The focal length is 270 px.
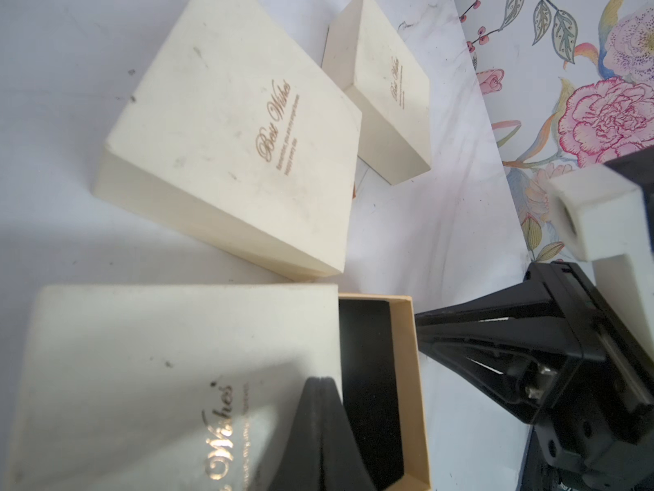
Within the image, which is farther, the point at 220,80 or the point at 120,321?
the point at 220,80

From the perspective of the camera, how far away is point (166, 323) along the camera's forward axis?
69mm

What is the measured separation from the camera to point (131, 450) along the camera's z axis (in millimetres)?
61

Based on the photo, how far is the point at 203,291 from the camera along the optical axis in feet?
0.253

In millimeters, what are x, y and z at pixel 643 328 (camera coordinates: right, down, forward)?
(139, 34, 124)

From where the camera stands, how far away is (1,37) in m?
0.083

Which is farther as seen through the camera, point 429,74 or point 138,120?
point 429,74

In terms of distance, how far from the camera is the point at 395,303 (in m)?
0.154

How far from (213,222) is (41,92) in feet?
0.224

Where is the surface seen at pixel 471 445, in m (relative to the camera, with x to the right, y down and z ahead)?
(0.126, 0.163, 0.245)

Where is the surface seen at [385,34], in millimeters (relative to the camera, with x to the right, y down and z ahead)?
(42, -144, 198)

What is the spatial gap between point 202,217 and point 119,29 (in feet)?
0.281

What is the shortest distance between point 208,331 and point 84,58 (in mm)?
106

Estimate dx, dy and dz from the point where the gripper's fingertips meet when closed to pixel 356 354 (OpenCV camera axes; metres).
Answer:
(0.016, 0.001, 0.038)

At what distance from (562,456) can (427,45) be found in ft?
1.396

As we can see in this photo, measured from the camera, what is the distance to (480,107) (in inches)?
19.87

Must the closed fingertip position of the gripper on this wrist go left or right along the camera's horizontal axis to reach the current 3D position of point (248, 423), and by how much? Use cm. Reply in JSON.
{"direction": "left", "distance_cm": 2.0}

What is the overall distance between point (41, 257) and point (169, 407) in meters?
0.061

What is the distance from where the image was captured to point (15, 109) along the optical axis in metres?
0.083

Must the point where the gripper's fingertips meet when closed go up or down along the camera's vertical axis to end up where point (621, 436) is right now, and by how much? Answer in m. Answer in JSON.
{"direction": "down", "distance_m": 0.031}

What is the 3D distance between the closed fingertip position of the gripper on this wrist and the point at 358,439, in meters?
0.048

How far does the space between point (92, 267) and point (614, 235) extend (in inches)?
7.41

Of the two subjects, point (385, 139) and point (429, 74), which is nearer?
point (385, 139)

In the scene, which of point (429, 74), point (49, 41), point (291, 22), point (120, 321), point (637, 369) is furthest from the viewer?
point (429, 74)

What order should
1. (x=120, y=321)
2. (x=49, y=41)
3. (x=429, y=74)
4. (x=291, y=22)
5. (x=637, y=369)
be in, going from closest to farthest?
(x=120, y=321), (x=49, y=41), (x=637, y=369), (x=291, y=22), (x=429, y=74)

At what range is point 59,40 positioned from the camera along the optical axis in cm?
9.3

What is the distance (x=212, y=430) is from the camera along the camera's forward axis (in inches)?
2.85
